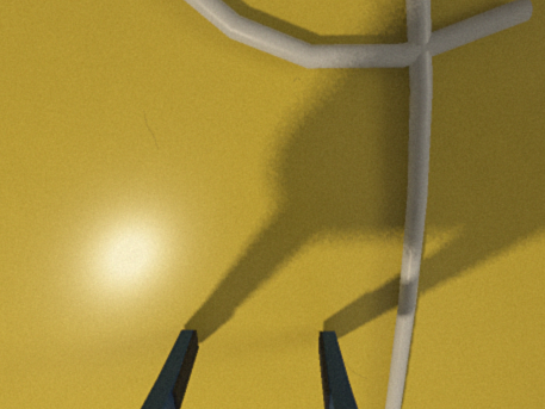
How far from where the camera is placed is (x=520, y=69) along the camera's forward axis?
0.113 metres

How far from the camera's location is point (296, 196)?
5.02 inches

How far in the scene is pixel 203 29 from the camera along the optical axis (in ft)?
0.360

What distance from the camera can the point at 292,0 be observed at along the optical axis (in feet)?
0.351

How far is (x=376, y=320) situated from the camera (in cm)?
14.6

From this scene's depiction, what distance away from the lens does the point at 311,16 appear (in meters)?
0.108

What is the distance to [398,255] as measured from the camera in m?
0.135

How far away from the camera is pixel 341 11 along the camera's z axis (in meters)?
0.108
